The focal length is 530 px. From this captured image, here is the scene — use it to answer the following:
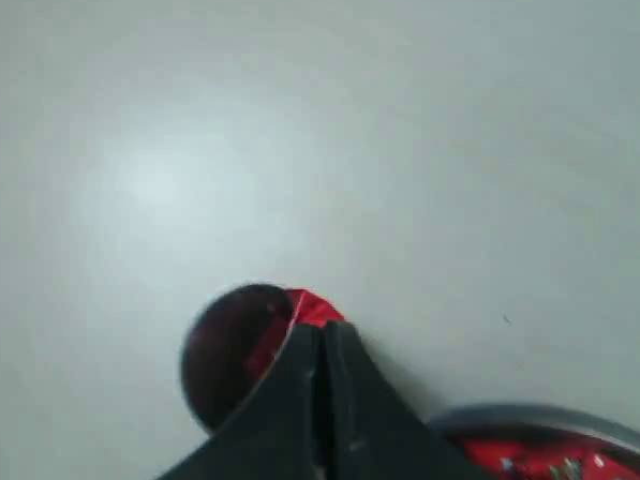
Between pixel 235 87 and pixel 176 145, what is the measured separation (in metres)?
0.057

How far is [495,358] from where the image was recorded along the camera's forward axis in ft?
0.888

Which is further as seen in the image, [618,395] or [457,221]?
[457,221]

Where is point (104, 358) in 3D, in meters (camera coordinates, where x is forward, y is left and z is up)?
(0.327, 0.131, -0.072)

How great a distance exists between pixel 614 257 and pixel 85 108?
36.2 cm

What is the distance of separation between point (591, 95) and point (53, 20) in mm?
407

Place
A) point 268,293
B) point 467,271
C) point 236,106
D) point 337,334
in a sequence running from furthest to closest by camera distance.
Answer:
point 236,106 → point 467,271 → point 268,293 → point 337,334

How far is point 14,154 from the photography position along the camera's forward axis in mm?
397

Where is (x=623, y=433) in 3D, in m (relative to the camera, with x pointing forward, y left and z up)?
(0.218, -0.123, -0.078)

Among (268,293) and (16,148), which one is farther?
(16,148)

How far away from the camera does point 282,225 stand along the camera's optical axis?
0.323m

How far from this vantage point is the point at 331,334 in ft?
0.367

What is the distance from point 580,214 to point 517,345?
3.03 inches

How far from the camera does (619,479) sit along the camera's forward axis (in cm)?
21.4

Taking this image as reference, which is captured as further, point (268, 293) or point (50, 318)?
point (50, 318)

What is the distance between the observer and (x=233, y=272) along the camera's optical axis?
32.2 cm

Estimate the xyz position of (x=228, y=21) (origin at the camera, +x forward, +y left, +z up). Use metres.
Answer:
(0.382, 0.066, 0.159)

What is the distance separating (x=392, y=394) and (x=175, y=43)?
1.208 feet

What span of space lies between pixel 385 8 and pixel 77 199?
0.248m

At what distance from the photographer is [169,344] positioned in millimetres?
319

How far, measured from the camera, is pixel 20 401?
333 mm

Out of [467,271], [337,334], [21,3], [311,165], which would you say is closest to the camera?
[337,334]

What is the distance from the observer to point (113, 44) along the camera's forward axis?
0.406 m
